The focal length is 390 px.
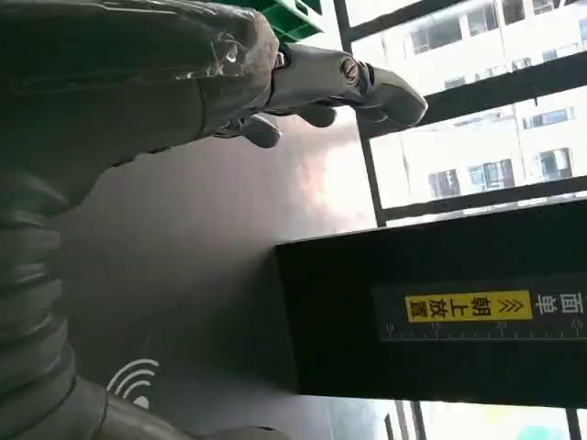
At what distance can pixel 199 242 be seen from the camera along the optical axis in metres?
0.29

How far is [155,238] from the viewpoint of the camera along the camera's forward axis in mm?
256

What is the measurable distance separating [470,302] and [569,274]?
0.07 meters

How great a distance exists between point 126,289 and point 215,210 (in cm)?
10.2

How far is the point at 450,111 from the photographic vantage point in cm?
243.9

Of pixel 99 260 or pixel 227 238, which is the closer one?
pixel 99 260

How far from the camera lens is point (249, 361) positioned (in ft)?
1.04

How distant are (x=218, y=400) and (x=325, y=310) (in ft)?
0.38

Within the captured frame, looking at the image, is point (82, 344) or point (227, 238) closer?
point (82, 344)

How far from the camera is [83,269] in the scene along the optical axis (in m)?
0.21

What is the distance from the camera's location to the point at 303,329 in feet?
1.19

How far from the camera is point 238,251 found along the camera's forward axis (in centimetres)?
33.2

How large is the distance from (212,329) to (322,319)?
10.5 cm

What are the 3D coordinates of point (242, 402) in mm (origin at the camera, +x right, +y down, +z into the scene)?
(-38, 138, 299)

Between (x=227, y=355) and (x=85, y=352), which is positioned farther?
(x=227, y=355)

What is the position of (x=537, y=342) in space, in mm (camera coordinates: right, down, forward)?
(168, 85, 256)

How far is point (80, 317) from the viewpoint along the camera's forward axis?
0.20m

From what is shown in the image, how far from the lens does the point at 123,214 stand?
23.8 centimetres

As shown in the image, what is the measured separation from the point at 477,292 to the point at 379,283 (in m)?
0.08

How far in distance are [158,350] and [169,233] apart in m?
0.07

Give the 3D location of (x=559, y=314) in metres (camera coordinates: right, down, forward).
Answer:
(0.179, 0.064, 0.248)
